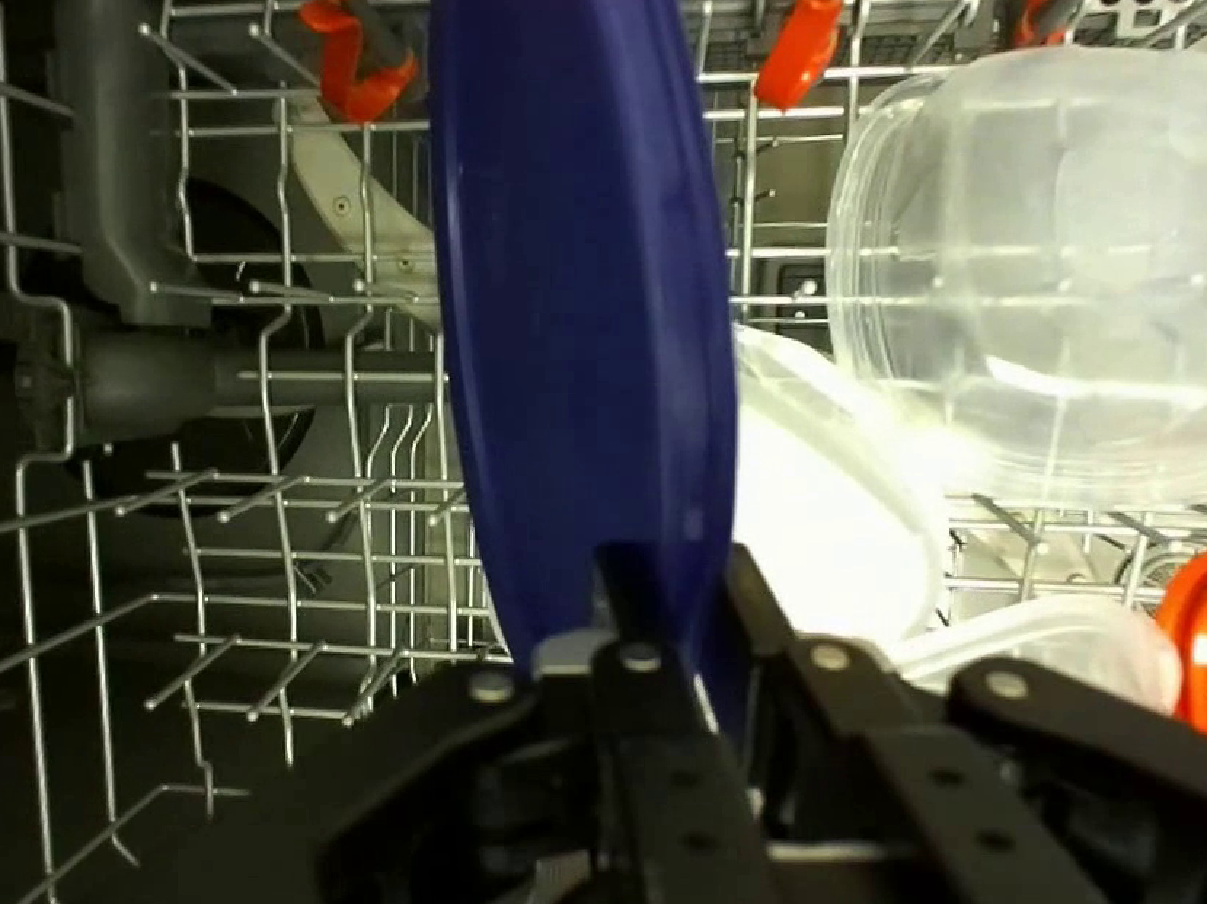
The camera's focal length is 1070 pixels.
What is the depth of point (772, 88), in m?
0.395
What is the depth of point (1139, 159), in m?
0.367
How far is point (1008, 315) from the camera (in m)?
0.378
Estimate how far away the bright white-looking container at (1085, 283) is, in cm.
37.5
